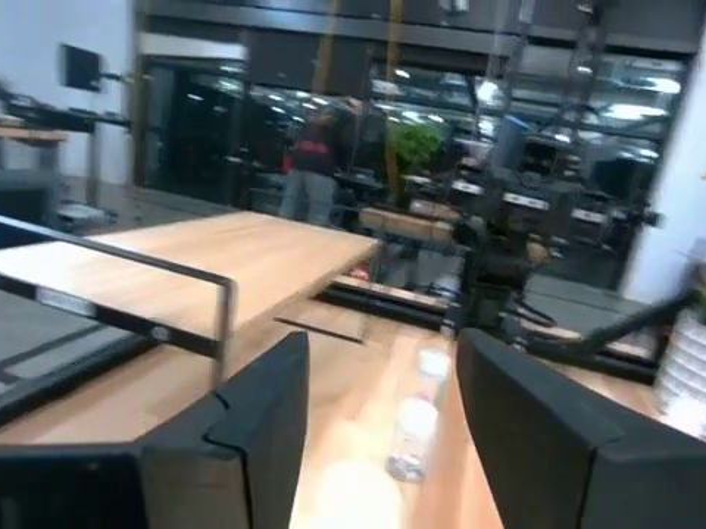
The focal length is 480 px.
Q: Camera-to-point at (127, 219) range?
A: 3864 millimeters, roughly.
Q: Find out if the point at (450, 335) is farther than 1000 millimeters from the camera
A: Nope.
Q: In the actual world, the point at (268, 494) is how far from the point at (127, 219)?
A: They're about 4242 millimeters apart.
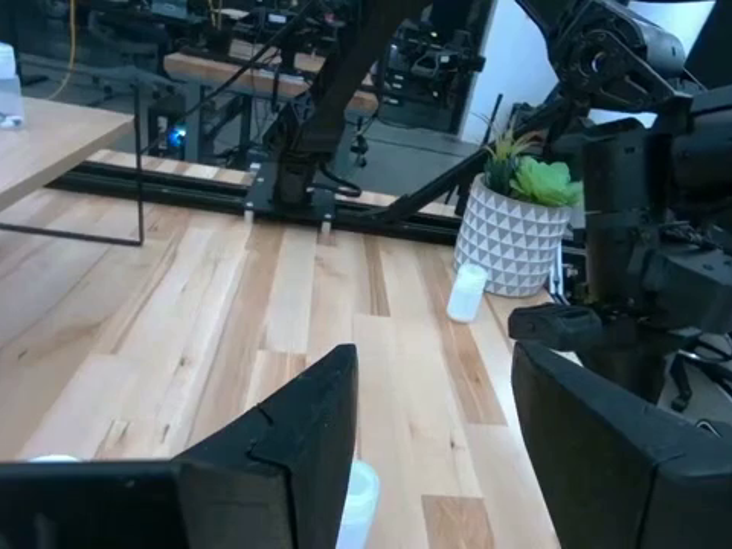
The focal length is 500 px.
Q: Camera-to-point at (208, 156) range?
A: 2365 millimeters, roughly.
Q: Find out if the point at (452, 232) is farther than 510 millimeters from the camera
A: Yep.
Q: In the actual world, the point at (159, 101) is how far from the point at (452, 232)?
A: They're about 2428 millimeters apart.
